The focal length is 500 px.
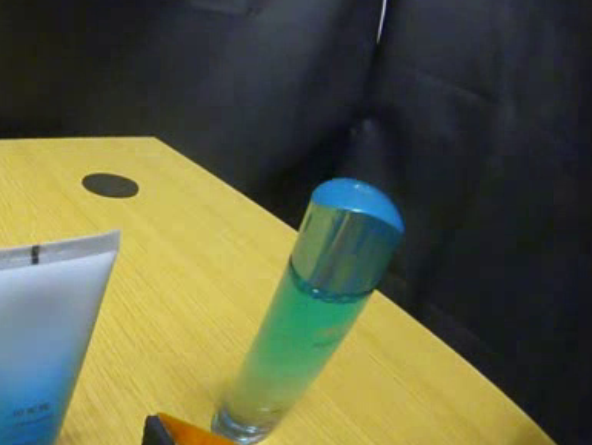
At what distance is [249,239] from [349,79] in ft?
1.694

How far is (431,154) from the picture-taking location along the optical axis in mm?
761

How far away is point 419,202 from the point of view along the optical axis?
0.778 meters

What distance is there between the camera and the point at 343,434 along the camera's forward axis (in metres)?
0.250

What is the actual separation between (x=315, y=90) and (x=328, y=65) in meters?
0.051

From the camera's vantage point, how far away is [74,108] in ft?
1.624

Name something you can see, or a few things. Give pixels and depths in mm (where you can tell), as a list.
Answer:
- white-to-blue tube (20, 365)
- teal bottle (305, 310): 180 mm

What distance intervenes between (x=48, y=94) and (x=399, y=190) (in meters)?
0.558

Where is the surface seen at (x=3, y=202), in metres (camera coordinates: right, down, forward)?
(-0.224, -0.018, 0.327)

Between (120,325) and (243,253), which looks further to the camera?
(243,253)

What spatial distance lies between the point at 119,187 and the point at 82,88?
167 millimetres

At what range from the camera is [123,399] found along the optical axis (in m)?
0.209

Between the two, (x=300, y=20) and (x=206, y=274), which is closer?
(x=206, y=274)

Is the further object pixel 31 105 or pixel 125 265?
pixel 31 105

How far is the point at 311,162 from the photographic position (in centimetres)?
87.3

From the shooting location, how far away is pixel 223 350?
0.900 feet

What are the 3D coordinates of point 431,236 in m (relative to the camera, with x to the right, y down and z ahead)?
(0.227, 0.024, 0.777)

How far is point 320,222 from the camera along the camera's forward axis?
170mm
